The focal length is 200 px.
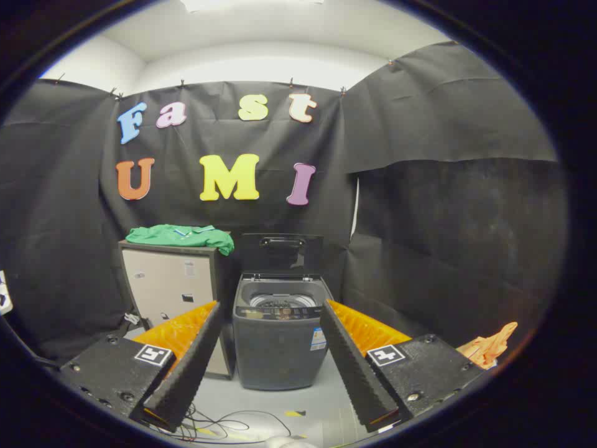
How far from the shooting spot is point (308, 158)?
1217 millimetres

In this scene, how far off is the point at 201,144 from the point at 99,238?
1051mm

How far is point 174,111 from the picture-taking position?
0.959m

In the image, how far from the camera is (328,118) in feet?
3.939

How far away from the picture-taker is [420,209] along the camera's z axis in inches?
32.91

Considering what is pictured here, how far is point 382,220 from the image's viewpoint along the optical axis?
1.096m

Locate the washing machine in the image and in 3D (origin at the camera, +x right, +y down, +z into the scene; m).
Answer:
(278, 336), at (-0.057, 0.444, 0.603)

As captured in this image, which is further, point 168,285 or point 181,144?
point 181,144

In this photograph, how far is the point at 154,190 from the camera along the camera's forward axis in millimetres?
1030

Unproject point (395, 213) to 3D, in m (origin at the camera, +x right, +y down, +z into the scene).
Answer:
(0.517, -0.070, 0.993)

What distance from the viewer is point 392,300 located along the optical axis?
38.43 inches

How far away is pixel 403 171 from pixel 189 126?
4.172ft

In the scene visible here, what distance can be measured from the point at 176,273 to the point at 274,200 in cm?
77.4

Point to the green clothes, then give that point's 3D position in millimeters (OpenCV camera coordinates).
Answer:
[180, 236], at (-436, 52, 667)

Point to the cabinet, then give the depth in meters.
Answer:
(170, 283), 0.583 meters

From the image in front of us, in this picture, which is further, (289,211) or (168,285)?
(289,211)

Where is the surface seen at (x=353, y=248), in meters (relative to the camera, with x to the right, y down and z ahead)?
(0.381, 0.189, 1.359)

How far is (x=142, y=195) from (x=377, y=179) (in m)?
1.459

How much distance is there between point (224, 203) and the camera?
3.763 ft
